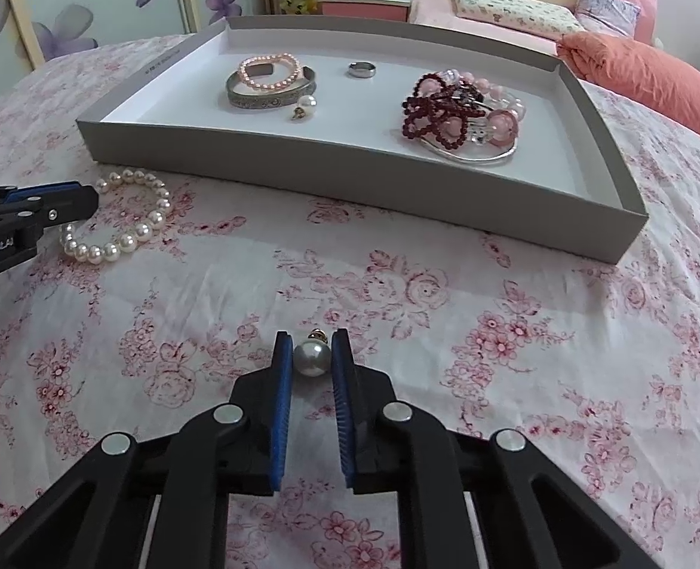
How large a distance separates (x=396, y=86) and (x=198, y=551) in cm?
28.2

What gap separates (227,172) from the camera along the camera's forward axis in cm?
17.6

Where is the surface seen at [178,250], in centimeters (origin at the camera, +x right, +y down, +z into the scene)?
(-7.9, -1.5, 15.7)

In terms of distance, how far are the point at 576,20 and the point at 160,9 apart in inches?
74.82

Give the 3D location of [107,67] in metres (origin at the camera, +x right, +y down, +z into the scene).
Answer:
(-0.283, -0.252, 0.309)

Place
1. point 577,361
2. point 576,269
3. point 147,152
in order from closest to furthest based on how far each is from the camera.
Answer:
point 577,361 < point 576,269 < point 147,152

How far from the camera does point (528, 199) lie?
14.0 cm

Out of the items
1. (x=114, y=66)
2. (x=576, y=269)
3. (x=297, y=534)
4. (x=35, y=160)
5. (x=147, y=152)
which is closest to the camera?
(x=297, y=534)

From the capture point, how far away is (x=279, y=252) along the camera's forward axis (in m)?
0.157

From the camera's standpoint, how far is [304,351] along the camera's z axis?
12.3cm

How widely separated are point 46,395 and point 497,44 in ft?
1.271

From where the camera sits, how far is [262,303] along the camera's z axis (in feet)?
0.468

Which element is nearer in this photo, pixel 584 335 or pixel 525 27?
pixel 584 335

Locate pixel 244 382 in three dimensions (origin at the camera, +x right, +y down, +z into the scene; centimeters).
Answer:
(-2.8, 2.7, 9.5)

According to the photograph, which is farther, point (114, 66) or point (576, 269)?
point (114, 66)

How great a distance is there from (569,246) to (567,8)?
2.186m

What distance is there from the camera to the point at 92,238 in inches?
6.30

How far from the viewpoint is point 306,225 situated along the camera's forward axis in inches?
6.53

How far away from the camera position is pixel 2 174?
198 millimetres

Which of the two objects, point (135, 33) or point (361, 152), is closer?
point (361, 152)

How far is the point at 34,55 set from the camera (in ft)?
1.773

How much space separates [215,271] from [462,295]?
10.4cm

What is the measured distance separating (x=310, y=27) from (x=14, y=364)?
0.345 meters
